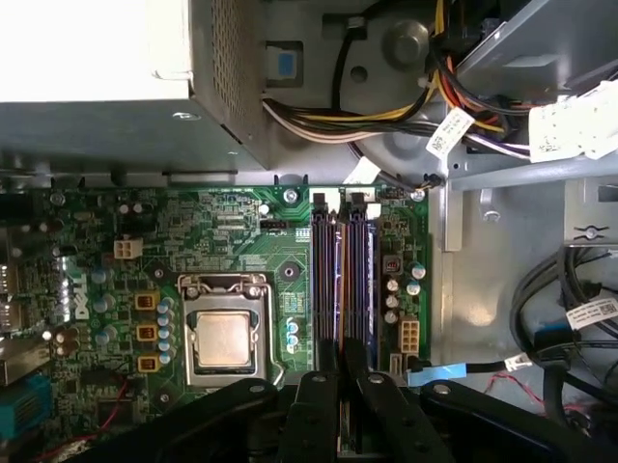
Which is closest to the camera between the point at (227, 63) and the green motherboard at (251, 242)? It looks like the point at (227, 63) is nearer.
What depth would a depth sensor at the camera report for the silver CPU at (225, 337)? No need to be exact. The silver CPU at (225, 337) sits about 219 mm away.
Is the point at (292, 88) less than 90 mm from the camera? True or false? false
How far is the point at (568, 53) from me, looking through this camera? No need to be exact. 150 mm, roughly.
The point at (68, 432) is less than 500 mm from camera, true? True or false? true
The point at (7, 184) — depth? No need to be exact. The depth is 208 mm.
